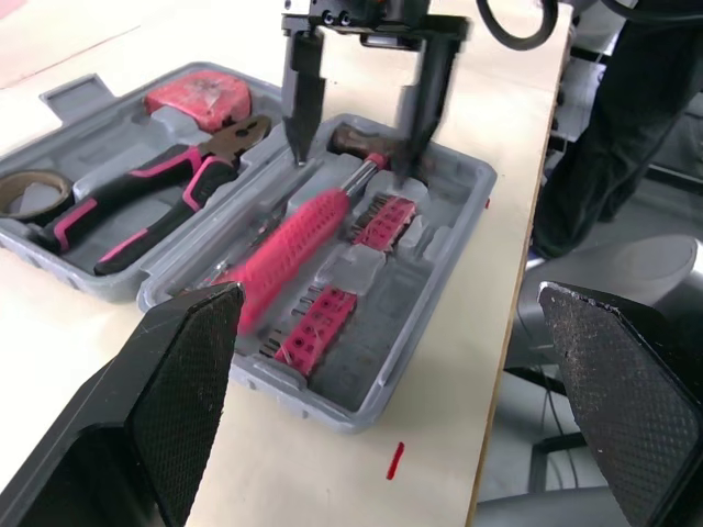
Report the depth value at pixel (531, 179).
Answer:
around 316mm
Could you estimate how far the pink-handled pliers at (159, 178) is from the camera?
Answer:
around 244mm
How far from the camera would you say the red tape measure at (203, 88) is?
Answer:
around 302mm
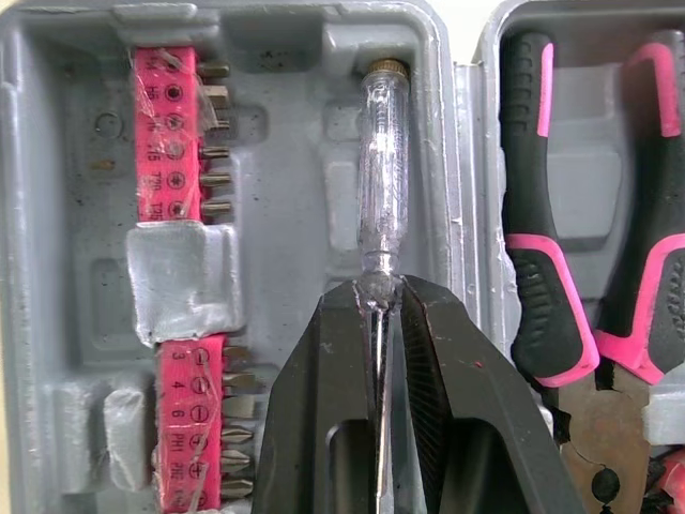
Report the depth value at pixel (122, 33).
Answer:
around 104mm
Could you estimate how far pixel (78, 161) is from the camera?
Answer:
around 121mm
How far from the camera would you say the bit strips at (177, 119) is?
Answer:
around 108mm
